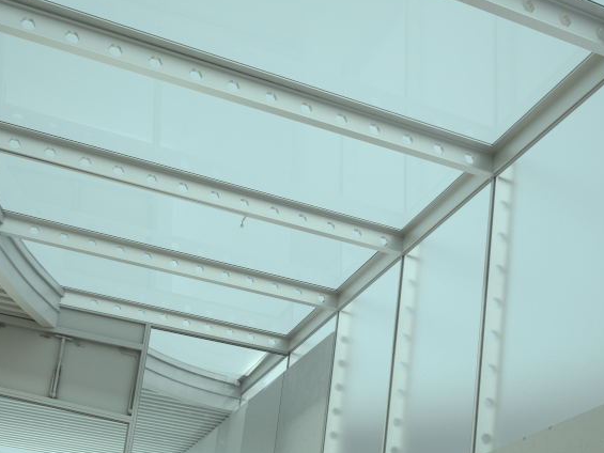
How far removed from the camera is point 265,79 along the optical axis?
782 centimetres

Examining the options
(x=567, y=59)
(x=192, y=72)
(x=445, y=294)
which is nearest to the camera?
(x=567, y=59)

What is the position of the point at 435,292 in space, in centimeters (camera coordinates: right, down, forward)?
(125, 59, 876)

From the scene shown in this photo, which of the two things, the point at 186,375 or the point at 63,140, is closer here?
the point at 63,140

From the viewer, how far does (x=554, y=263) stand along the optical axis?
22.8 feet

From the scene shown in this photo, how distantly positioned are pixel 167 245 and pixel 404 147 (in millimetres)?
3487

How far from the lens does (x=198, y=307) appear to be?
39.5 feet

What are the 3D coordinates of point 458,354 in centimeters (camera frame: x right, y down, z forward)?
(135, 106, 792)

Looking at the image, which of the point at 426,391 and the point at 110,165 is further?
the point at 110,165

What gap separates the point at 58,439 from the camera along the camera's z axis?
11.0 metres

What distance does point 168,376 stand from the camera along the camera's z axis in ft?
38.9

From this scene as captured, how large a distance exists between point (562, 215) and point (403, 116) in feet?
5.58

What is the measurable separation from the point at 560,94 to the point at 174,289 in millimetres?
5581

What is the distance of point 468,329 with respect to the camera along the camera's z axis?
7.88 metres

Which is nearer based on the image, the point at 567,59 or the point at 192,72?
the point at 567,59

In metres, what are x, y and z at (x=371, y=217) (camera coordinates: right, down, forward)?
(0.70, -0.08, 9.63)

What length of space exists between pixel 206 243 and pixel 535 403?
4.87 meters

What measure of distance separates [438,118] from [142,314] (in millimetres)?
5765

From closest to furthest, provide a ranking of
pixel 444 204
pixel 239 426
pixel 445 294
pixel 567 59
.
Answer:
1. pixel 567 59
2. pixel 445 294
3. pixel 444 204
4. pixel 239 426

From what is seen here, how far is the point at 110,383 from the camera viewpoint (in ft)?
38.1

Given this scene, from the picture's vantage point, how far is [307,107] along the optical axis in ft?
26.6

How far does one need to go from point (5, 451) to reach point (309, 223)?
460 cm

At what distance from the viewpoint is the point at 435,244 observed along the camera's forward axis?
910 centimetres
